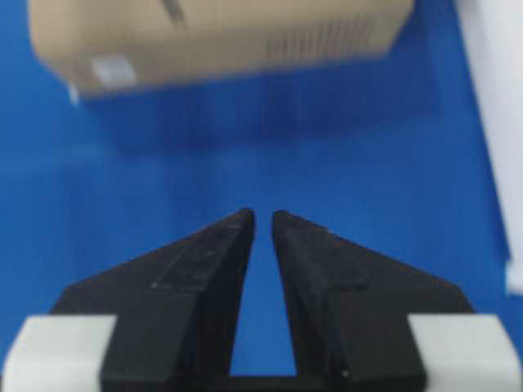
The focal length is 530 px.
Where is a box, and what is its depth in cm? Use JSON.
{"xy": [220, 33], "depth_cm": 29.0}
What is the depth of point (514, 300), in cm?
32.5
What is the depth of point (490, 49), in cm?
31.5
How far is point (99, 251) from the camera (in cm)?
33.4
